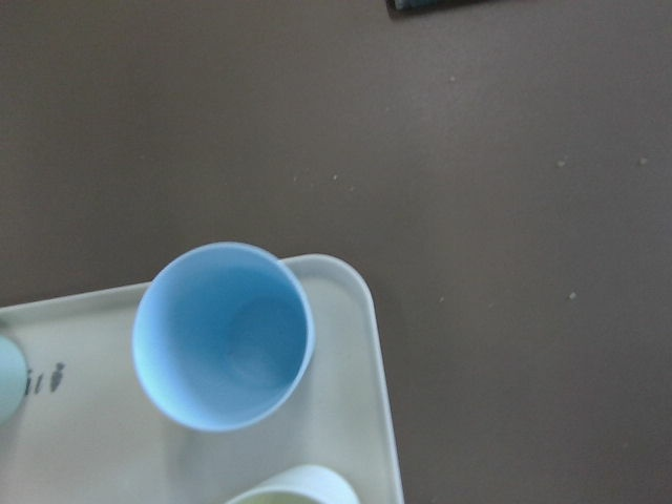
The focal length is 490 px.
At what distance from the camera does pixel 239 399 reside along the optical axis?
24.6 centimetres

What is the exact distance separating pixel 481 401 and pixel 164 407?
0.166 metres

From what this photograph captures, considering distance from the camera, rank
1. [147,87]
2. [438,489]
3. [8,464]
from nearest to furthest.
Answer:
[438,489], [8,464], [147,87]

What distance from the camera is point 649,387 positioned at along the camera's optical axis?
10.21 inches

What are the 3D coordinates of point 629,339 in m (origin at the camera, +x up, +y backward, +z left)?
(-0.049, -0.265, -0.160)

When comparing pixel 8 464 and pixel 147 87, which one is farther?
pixel 147 87

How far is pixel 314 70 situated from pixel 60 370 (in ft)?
0.800

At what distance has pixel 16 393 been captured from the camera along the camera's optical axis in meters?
0.283

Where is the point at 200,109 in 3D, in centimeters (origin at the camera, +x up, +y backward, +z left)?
(9.2, -31.9, 9.0)

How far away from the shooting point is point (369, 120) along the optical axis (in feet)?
1.003

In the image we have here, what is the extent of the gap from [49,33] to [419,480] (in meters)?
0.382

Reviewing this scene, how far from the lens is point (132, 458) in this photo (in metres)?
0.277

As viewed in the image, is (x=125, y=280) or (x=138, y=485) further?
(x=125, y=280)

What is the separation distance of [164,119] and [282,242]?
0.385ft

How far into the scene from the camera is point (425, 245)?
287mm

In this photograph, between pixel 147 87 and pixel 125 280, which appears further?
pixel 147 87

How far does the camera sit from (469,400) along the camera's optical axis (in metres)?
0.267

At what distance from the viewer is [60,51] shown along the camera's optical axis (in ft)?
1.113

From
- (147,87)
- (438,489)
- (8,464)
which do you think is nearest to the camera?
(438,489)

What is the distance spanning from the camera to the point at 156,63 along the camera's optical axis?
32.9 cm

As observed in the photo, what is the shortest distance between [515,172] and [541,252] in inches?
1.97

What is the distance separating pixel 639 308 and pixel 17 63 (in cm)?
43.2

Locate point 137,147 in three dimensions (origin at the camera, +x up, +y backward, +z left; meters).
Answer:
(0.067, -0.318, 0.131)
